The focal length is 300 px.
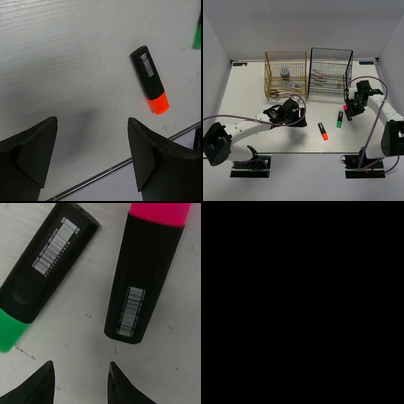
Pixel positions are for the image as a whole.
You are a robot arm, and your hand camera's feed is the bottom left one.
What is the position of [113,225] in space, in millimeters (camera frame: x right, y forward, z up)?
(7, 161, 40)

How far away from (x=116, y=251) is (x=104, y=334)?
5.5 centimetres

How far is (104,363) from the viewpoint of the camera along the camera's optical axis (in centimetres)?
20.4

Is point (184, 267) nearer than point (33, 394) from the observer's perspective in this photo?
No

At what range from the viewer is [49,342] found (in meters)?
0.203

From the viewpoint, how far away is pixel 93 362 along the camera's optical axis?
205 millimetres

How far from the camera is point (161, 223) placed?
142 mm

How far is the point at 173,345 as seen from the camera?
18.8 cm

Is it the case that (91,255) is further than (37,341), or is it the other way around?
(37,341)

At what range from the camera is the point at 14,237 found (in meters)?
0.173

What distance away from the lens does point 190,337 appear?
0.184 metres

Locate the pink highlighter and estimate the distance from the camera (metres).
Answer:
[150,254], 0.150 metres

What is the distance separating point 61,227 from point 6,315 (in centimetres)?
6.3

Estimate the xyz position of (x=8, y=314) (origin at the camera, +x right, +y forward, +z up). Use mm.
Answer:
(-55, 179, -7)

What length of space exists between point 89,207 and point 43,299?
2.23 inches

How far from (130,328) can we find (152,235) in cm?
5.5

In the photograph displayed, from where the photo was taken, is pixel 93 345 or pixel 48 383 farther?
pixel 93 345

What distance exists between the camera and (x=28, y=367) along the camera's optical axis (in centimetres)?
21.7
